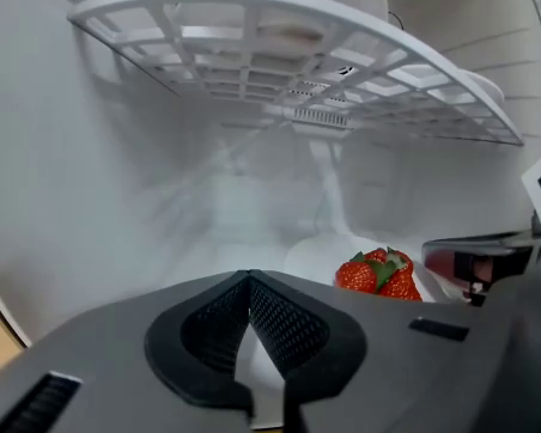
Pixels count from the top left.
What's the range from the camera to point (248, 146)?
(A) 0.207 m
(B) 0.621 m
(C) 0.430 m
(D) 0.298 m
(A) 0.207 m
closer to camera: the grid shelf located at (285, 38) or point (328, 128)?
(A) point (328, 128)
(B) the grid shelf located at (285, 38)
(B) the grid shelf located at (285, 38)
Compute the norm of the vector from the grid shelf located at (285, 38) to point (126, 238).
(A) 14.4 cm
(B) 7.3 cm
(A) 14.4 cm
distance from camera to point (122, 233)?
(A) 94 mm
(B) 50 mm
(A) 94 mm
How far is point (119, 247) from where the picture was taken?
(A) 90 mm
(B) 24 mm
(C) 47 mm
(A) 90 mm
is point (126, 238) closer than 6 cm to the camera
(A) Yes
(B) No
(B) No
